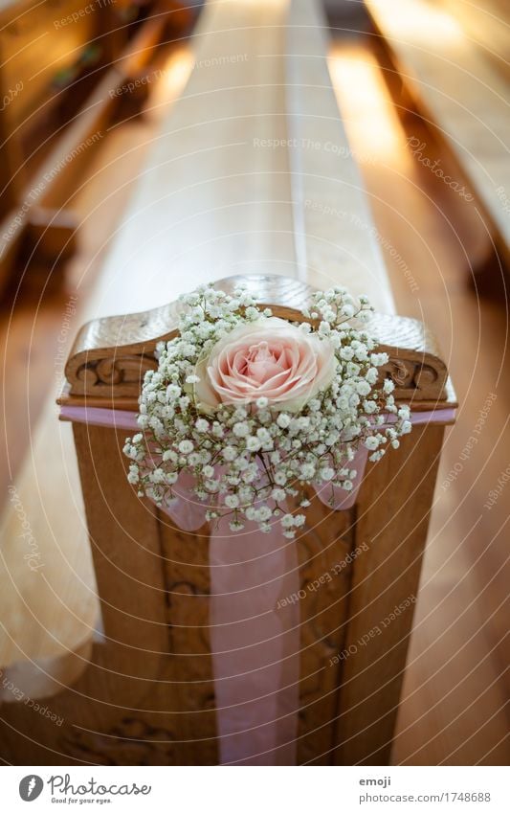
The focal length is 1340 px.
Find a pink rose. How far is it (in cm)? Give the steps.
Location: (265, 367)
Opposite edges: (198, 376), (334, 355)
Span in pixels = √((334 - 198)² + (376 - 355)²) = 138 px
Real span ≈ 9.9 cm
Depth = focal length · real span / span in pixels = 1340 · 9.9 / 138 = 96.1 cm
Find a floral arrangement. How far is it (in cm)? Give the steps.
Location: (262, 406)
Opposite edges: (128, 456), (387, 360)
Span in pixels = √((387 - 128)² + (456 - 360)²) = 276 px
Real span ≈ 20.3 cm
Depth = focal length · real span / span in pixels = 1340 · 20.3 / 276 = 98.6 cm
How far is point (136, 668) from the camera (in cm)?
129.9
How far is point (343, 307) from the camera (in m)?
1.023
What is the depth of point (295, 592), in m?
1.242
